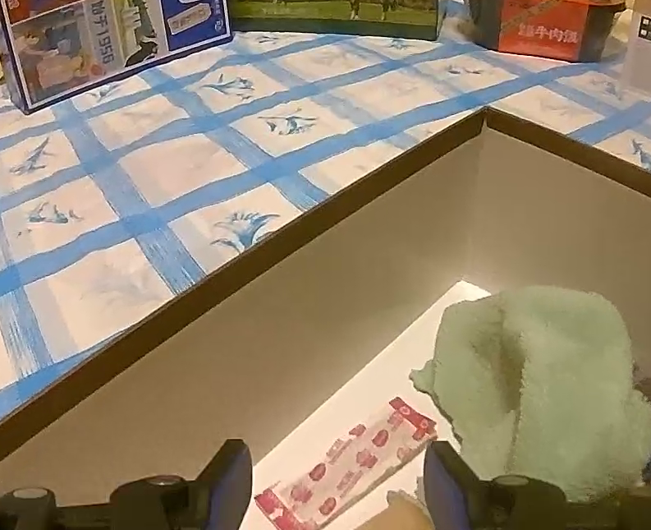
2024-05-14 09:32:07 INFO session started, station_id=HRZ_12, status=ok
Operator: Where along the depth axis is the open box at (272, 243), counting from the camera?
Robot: ~22.1 centimetres
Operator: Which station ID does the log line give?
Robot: The log line gives the station ID as HRZ_12.
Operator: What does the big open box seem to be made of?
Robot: It seems to be made of cardboard.
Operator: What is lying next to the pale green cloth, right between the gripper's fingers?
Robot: A small white packet with a red and pink pattern is lying next to the cloth.
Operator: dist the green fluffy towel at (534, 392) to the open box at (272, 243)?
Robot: ~11.1 centimetres
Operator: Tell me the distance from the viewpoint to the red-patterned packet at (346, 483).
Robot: ~26.9 centimetres
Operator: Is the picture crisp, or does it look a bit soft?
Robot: It looks a bit soft, with fine details such as small print blurred.
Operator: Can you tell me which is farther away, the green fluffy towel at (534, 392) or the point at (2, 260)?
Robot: The point at (2, 260)
